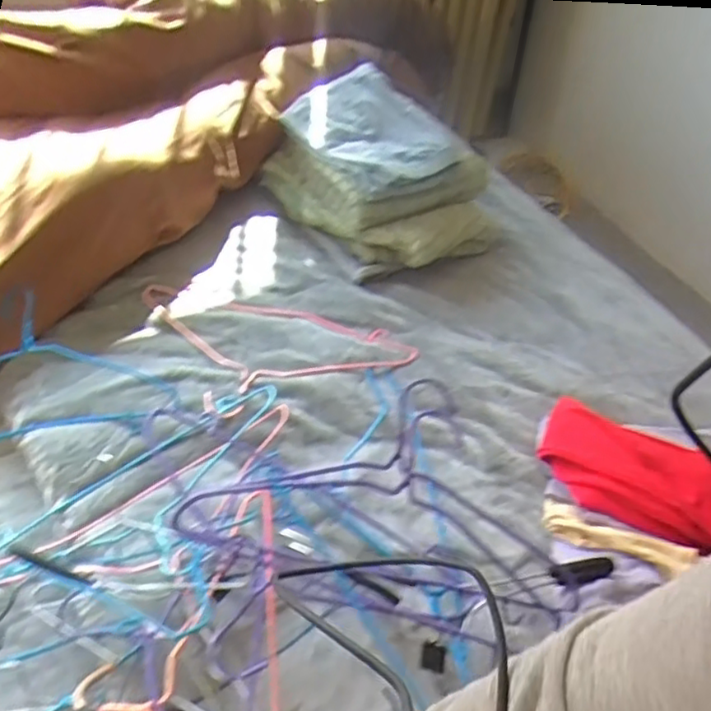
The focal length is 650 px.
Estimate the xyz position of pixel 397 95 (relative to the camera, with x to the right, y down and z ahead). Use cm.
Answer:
(7.4, -45.4, 112.9)

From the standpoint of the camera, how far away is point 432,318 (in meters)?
1.025

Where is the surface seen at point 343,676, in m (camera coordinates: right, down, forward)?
(-0.013, 0.341, 0.688)

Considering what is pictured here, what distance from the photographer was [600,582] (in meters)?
0.715

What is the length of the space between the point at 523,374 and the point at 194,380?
19.03 inches

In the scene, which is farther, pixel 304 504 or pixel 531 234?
pixel 531 234

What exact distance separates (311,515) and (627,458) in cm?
39.5

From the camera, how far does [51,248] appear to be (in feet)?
3.062

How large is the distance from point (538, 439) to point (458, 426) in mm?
114

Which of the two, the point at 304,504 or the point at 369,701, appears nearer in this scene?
the point at 369,701

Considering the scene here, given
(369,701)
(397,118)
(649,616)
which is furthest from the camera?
(397,118)

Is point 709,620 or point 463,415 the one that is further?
point 463,415

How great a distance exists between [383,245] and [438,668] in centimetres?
62.3

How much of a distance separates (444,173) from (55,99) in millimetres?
689

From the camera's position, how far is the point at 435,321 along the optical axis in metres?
1.018

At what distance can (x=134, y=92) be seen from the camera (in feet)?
3.740

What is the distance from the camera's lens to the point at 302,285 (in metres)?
1.042

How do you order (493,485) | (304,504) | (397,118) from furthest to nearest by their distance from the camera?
(397,118)
(493,485)
(304,504)

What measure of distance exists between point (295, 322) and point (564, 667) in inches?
29.35

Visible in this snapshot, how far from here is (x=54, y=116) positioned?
44.94 inches

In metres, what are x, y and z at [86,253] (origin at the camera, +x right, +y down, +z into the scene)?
(-0.403, -0.153, 0.970)

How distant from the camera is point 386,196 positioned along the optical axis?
3.420 ft

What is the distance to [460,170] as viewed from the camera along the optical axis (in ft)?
3.533
